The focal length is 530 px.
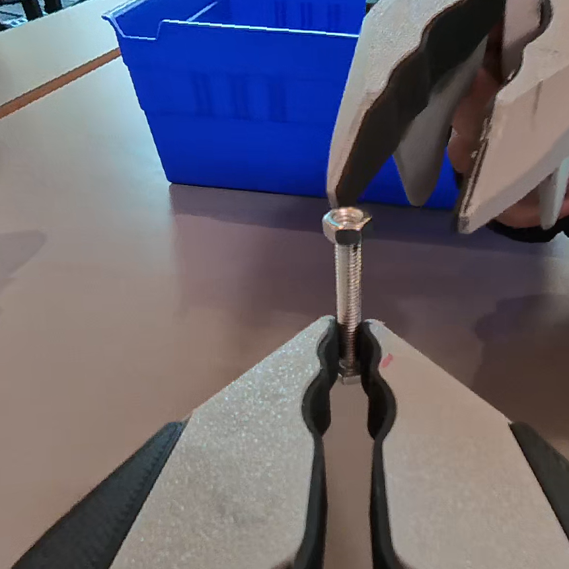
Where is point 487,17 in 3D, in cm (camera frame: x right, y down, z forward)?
(5.9, -7.3, 16.0)

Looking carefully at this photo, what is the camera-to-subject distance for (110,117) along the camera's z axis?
20.17 inches

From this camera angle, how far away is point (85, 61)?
0.64 m

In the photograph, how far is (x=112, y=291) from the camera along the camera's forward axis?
1.006 ft

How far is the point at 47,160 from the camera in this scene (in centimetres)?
44.5

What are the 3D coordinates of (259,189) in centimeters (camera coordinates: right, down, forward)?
(-1.4, -6.0, 39.2)

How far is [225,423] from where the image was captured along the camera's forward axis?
9.4cm

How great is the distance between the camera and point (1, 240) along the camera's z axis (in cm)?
35.5

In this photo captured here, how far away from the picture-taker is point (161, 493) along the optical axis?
0.08 meters

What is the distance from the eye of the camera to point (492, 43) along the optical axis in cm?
18.8

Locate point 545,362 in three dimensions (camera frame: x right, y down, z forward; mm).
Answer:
(128, 39, 243)

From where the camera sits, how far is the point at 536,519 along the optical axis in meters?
0.07
